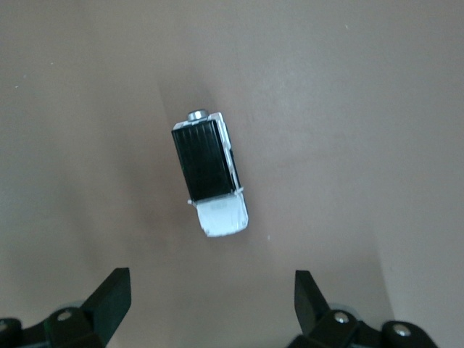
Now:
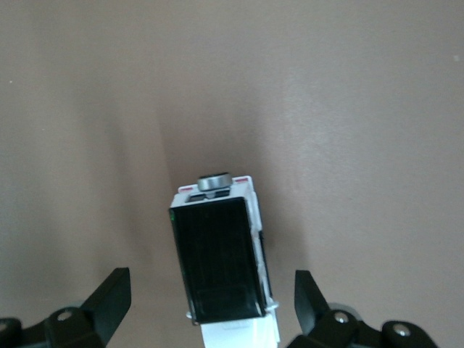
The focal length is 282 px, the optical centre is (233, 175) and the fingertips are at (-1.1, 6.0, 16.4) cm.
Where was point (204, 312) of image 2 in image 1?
[198, 193]
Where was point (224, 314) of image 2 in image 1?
[209, 192]
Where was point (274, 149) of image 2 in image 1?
[236, 96]
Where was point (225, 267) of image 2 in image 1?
[206, 161]
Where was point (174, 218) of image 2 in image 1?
[175, 136]
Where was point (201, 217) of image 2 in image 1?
[190, 134]
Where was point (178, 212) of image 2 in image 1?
[177, 132]
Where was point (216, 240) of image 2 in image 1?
[200, 145]
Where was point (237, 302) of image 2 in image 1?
[217, 184]
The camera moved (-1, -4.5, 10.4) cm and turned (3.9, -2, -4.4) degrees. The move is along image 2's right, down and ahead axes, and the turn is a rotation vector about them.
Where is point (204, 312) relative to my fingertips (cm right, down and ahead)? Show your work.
Match in image 1: (198, 193)
Lens distortion: small
Without the rotation = (198, 193) rotated by (-3.9, 2, 4.4) degrees = (206, 210)
Parallax in y = 210 - 312 = -102 px
Pixels from centre = 210 - 175 = 35 px
Depth = (focal length * move down - pixels from centre * move ahead) / parallax = (282 * (-4.5) - 35 * 10.4) / (-102) = (-1269 - 364) / (-102) = -1633 / (-102) = 16.0 cm
Right of the camera = (x - centre x) * depth / focal length = (204 - 233) * 16.0 / 282 = -1.6 cm
Down from the camera = (y - centre y) * depth / focal length = (312 - 175) * 16.0 / 282 = 7.8 cm
From the fingertips = (right, down, depth) - fingertips = (-1.6, 7.8, 16.0) - (-1.1, 6.0, 16.4) = (-0.5, 1.8, -0.4) cm
Between the fingers? no
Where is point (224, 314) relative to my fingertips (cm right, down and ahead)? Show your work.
Match in image 1: (209, 192)
Lens distortion: small
Without the rotation = (209, 192) rotated by (-3.9, 2, 4.4) degrees = (217, 210)
Parallax in y = 210 - 314 = -104 px
Pixels from centre = 210 - 175 = 35 px
Depth = (focal length * move down - pixels from centre * move ahead) / parallax = (282 * (-4.5) - 35 * 10.4) / (-104) = (-1269 - 364) / (-104) = -1633 / (-104) = 15.7 cm
Right of the camera = (x - centre x) * depth / focal length = (224 - 233) * 15.7 / 282 = -0.5 cm
Down from the camera = (y - centre y) * depth / focal length = (314 - 175) * 15.7 / 282 = 7.7 cm
From the fingertips = (right, down, depth) - fingertips = (-0.5, 7.7, 15.7) - (-1.1, 6.0, 16.4) = (0.6, 1.7, -0.7) cm
Between the fingers? maybe
